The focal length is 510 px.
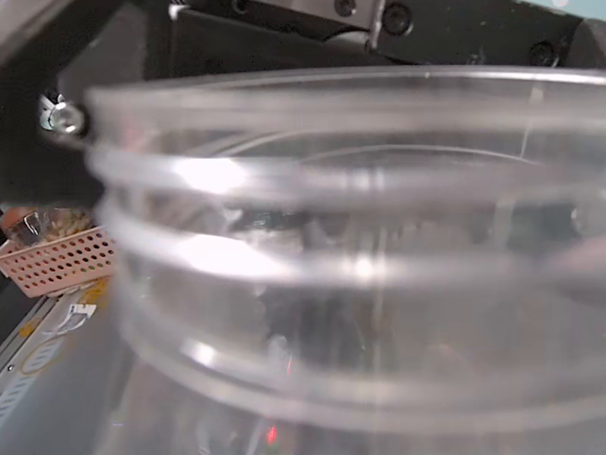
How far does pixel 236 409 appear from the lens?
0.194 ft

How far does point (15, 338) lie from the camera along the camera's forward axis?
0.823 m

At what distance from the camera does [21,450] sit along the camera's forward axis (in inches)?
24.37

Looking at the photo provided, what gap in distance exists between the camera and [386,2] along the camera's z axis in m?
0.126

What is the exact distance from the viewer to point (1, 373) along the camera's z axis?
30.06 inches

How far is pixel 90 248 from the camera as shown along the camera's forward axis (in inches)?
32.12

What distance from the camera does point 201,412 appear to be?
0.062 metres

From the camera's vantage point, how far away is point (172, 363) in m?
0.064
